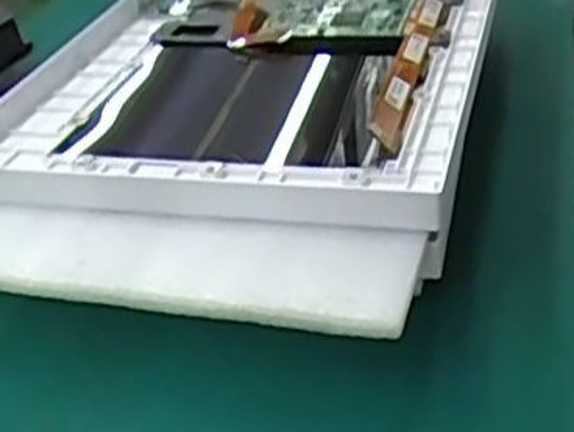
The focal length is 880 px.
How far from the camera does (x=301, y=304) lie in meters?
0.335

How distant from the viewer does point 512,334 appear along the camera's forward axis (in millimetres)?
371

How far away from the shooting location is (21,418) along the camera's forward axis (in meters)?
0.349

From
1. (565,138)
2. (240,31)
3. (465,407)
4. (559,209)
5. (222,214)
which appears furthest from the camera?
(240,31)

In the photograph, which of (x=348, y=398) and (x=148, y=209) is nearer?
(x=348, y=398)

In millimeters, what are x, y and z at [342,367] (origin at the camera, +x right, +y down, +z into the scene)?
(23, 61, 359)

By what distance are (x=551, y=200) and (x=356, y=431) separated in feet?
0.599

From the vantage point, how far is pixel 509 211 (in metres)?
0.446

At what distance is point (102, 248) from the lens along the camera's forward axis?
375 millimetres

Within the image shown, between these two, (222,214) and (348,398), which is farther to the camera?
(222,214)

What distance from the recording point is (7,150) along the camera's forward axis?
46.9 cm

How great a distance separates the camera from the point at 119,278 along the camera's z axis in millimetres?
357

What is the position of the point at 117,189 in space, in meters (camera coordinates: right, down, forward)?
(-0.076, -0.012, 0.395)

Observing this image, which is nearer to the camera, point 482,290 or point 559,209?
point 482,290

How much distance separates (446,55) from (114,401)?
0.906 feet

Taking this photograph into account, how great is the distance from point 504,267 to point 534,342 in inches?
2.17

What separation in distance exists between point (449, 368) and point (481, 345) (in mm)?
19

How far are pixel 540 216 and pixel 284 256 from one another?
14.9cm

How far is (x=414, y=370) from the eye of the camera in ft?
1.173

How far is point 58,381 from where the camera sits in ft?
1.165

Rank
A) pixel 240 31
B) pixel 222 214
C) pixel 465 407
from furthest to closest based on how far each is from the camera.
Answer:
pixel 240 31 → pixel 222 214 → pixel 465 407

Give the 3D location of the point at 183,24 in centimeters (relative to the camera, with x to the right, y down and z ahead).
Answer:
(-7.1, -13.1, 59.8)

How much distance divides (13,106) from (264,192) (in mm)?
191
